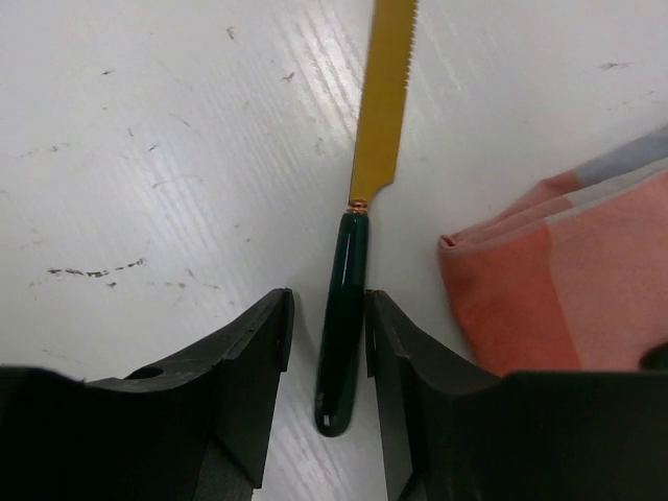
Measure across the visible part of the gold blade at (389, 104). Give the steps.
Real size ≈ 1.5 cm
Opposite edges: (362, 101), (404, 106)
Apparent size = √((404 - 362)² + (106 - 101)²) = 42 px
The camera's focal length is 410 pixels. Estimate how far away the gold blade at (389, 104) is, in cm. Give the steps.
Depth = focal length · real size / apparent size = 410 · 1.5 / 42 = 14.6 cm
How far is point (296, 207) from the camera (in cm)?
14.9
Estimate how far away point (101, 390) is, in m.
0.041
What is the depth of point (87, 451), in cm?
4.2
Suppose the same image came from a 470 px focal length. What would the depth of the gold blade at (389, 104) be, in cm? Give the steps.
Depth = focal length · real size / apparent size = 470 · 1.5 / 42 = 16.8 cm
